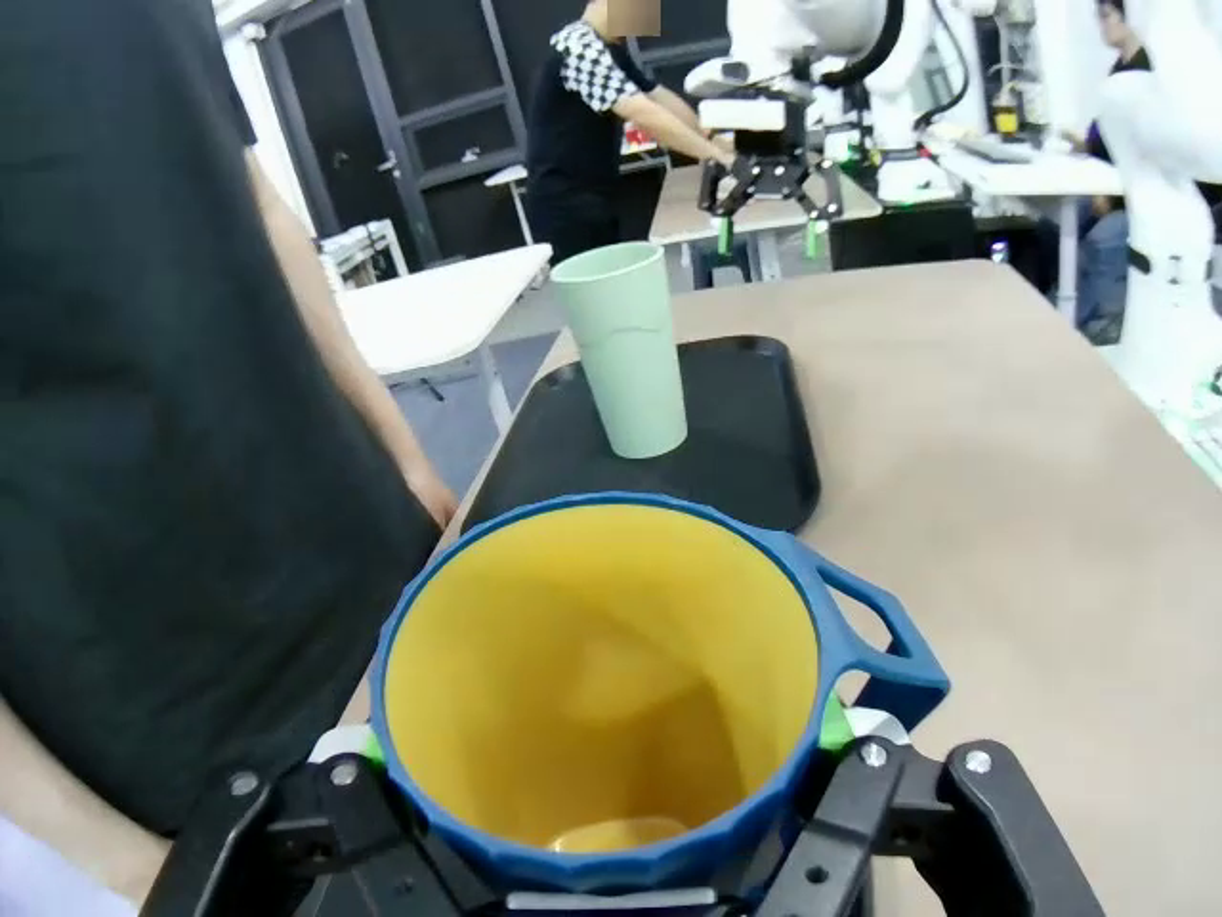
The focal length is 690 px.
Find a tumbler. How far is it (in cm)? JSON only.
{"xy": [625, 344], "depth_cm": 50.9}
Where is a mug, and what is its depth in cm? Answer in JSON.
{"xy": [611, 690], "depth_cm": 15.7}
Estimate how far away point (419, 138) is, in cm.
491.9
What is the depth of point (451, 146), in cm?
494.7
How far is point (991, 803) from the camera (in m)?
0.08
